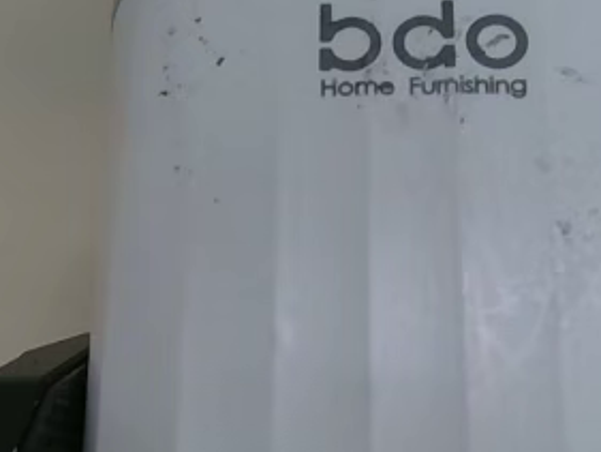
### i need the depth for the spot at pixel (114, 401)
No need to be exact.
7 centimeters.

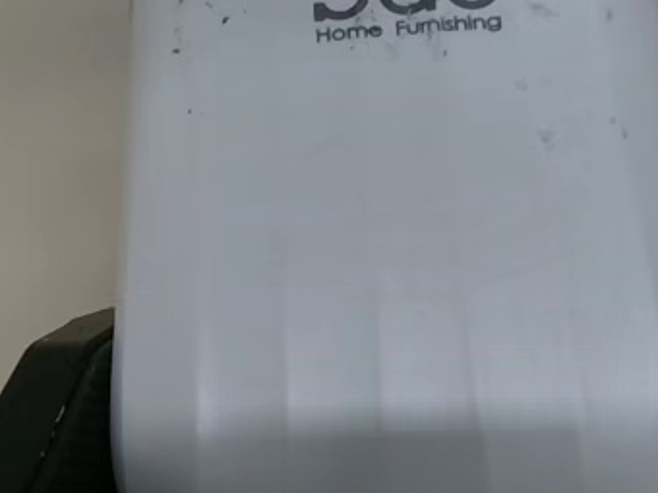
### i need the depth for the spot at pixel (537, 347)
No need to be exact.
6 centimeters.

